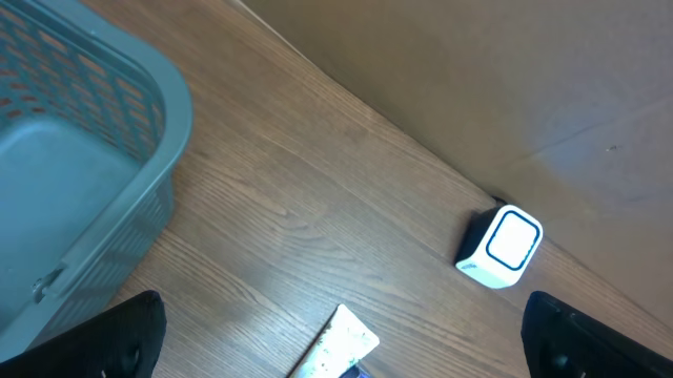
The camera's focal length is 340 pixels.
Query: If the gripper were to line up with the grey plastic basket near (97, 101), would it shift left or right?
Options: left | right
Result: left
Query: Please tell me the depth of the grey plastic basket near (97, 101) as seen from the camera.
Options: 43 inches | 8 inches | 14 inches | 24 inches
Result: 14 inches
